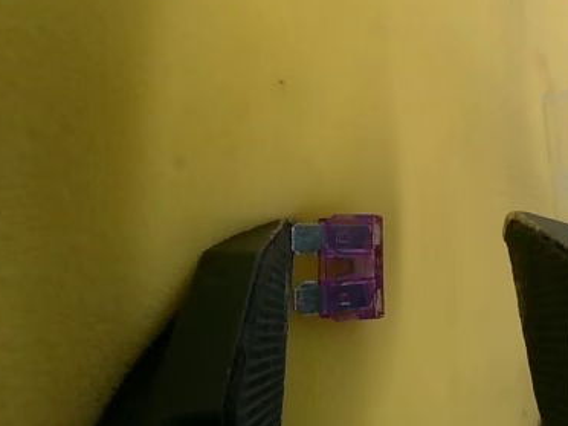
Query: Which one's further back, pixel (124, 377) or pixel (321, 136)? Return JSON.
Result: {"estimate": "pixel (321, 136)"}
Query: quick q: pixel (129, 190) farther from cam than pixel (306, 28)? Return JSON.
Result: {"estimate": false}
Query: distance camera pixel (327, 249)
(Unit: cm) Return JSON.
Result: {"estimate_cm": 9.2}
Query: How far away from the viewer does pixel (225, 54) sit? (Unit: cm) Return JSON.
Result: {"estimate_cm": 8.1}
